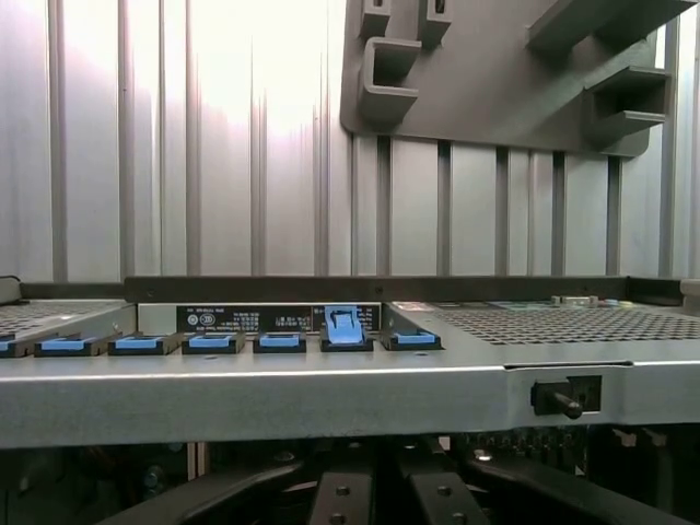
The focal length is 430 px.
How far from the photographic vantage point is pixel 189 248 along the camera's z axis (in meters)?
0.265

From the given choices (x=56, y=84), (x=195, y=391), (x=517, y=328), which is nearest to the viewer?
(x=195, y=391)

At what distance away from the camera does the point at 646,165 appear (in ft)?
0.962

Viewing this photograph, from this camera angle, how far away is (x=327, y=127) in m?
0.272

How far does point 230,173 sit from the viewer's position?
0.267m

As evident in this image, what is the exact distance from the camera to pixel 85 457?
0.182m

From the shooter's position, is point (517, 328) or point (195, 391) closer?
point (195, 391)

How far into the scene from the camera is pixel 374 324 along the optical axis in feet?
0.859

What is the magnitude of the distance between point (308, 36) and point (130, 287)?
18.9 cm

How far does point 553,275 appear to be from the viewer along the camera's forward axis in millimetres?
286

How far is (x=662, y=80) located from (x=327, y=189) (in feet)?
0.681

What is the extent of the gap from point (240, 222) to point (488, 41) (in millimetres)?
198

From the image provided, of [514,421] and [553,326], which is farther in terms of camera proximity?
[553,326]

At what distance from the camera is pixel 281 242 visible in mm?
270

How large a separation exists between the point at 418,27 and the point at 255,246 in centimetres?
17.0

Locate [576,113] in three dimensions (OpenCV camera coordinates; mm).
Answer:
(152, -103, 283)

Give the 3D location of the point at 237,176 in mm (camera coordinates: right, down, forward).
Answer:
(-69, -57, 267)

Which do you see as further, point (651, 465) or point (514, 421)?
point (651, 465)

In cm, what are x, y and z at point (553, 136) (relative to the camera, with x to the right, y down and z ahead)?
(13.6, -8.7, 28.2)

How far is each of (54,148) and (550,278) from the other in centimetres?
31.5

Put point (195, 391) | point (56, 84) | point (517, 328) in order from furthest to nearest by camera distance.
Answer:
1. point (56, 84)
2. point (517, 328)
3. point (195, 391)

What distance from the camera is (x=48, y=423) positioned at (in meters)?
0.100
